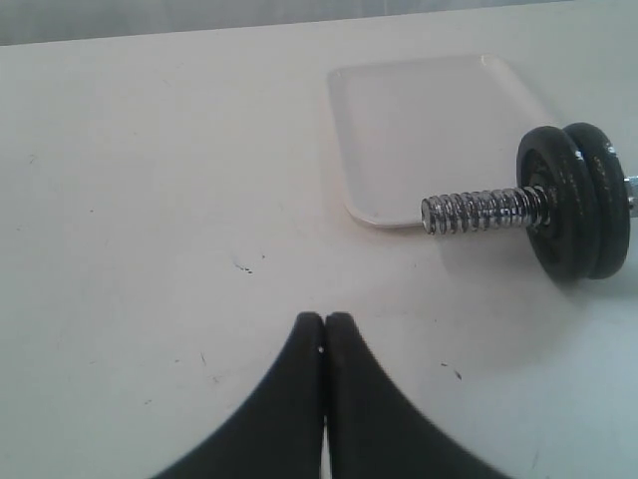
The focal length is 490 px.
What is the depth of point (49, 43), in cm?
63.4
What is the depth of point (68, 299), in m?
0.31
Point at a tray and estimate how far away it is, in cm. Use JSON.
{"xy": [429, 130], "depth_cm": 44.2}
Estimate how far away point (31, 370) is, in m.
0.28
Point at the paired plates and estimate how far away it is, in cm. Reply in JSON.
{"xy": [578, 199], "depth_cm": 26.1}
